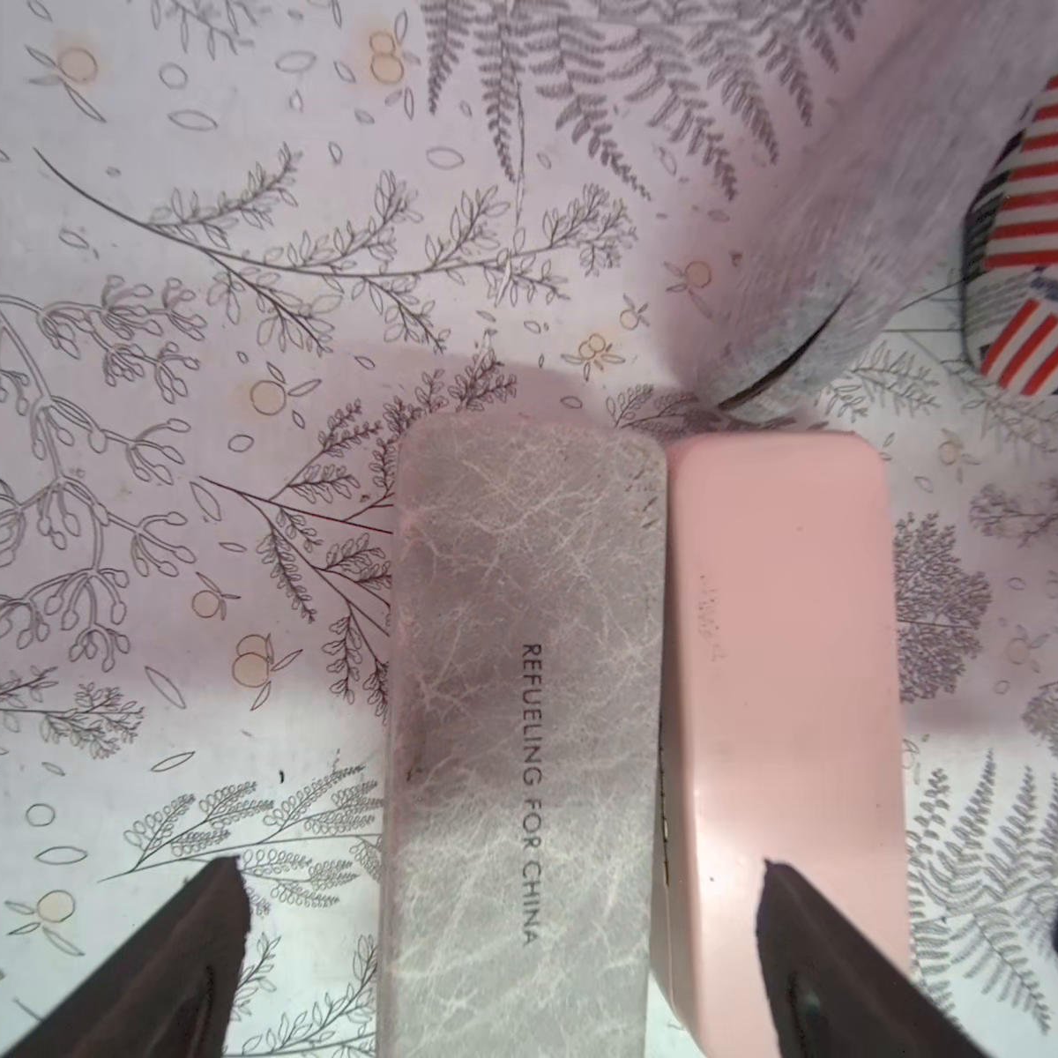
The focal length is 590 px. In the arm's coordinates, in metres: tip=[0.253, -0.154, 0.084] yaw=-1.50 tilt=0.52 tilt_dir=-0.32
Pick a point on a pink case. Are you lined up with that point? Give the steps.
Pink case: pixel (781, 642)
Spot straight below the gripper: (476, 777)
Error right in the picture ≈ 0.082 m
Error up in the picture ≈ 0.027 m
Picture right, in the arm's axes = (cos(yaw), sin(yaw)) = (cos(-1.50), sin(-1.50)) = (0.071, -0.997)
Picture up, in the arm's axes = (-sin(yaw), cos(yaw)) = (0.997, 0.071)
Move = error right × picture right + error up × picture up = 0.082 × (0.071, -0.997) + 0.027 × (0.997, 0.071) = (0.033, -0.080) m
Goal = tip + move = (0.253, -0.154) + (0.033, -0.080) = (0.286, -0.234) m
Distance to move = √(0.033² + (-0.080)²) = 0.087 m
Lined up (within 0.02 m)? 0.087 ≥ 0.02, so no
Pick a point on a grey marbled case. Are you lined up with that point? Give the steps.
Grey marbled case: pixel (524, 685)
Spot straight below the gripper: (476, 777)
Error right in the picture ≈ 0.011 m
Error up in the picture ≈ 0.020 m
Picture right, in the arm's axes = (cos(yaw), sin(yaw)) = (cos(-1.50), sin(-1.50)) = (0.071, -0.997)
Picture up, in the arm's axes = (-sin(yaw), cos(yaw)) = (0.997, 0.071)
Move = error right × picture right + error up × picture up = 0.011 × (0.071, -0.997) + 0.020 × (0.997, 0.071) = (0.021, -0.010) m
Goal = tip + move = (0.253, -0.154) + (0.021, -0.010) = (0.274, -0.164) m
Distance to move = √(0.021² + (-0.010)²) = 0.023 m
Lined up (within 0.02 m)? 0.023 ≥ 0.02, so no
